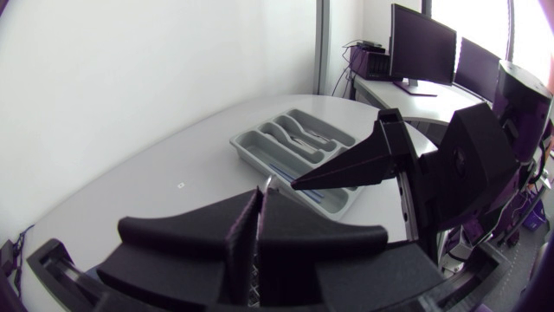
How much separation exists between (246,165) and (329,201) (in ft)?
0.806

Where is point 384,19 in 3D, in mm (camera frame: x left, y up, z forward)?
(-1179, 1240, 1458)

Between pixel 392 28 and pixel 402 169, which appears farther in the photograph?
pixel 392 28

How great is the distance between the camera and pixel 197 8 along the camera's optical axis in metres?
0.560

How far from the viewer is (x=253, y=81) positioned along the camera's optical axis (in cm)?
92.1

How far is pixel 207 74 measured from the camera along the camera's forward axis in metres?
0.724

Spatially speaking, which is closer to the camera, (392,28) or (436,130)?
(392,28)

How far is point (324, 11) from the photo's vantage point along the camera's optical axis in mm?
713

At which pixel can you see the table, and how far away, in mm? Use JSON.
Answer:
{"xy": [173, 165], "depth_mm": 552}

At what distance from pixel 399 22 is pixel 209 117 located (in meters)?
1.138

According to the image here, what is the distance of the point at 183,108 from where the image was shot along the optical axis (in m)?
0.702

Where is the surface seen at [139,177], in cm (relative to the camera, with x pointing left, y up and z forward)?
(40.0, -11.1, 50.7)

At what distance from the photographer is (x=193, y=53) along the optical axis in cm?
63.9

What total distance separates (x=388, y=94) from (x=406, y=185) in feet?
3.590

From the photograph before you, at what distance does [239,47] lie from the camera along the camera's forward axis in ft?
2.549

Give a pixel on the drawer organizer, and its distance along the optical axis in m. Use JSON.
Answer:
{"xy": [293, 142], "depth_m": 0.582}

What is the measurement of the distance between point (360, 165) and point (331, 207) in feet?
1.070

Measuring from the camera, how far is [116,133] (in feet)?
1.732

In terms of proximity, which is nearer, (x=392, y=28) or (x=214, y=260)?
(x=214, y=260)
